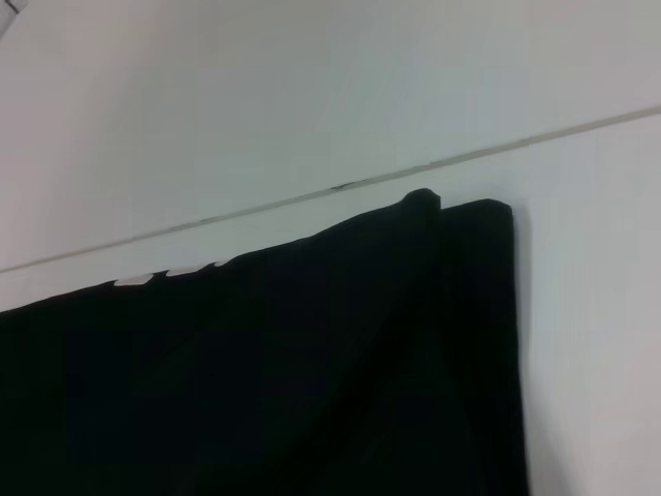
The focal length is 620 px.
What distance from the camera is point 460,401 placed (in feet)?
0.898

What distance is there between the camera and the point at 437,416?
274 mm

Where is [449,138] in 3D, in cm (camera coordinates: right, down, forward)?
(6.8, -6.7, 37.7)

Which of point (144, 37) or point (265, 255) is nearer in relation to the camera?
point (265, 255)

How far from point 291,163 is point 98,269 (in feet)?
0.575

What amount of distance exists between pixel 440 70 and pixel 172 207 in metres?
0.223

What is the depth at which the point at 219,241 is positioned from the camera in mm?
431

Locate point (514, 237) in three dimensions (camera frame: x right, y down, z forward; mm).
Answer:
(89, -7, 314)

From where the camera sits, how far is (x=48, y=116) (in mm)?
724

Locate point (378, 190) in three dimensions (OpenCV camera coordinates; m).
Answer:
(0.026, -0.036, 0.381)

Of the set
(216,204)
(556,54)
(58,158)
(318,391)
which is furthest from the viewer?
(58,158)

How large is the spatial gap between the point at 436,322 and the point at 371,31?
0.279 meters

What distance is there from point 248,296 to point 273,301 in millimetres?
23

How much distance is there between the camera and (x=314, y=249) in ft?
1.204

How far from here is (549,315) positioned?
0.925 feet

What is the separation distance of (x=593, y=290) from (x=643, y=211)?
0.150 ft

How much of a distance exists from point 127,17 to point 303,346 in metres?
0.619

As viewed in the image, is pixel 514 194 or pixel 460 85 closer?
pixel 514 194

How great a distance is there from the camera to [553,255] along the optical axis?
29.8cm

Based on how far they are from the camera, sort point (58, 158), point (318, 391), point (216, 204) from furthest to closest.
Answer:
point (58, 158) > point (216, 204) > point (318, 391)

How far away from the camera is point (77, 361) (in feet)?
1.390

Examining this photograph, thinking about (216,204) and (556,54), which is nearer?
(556,54)

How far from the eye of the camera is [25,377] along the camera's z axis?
0.444 meters
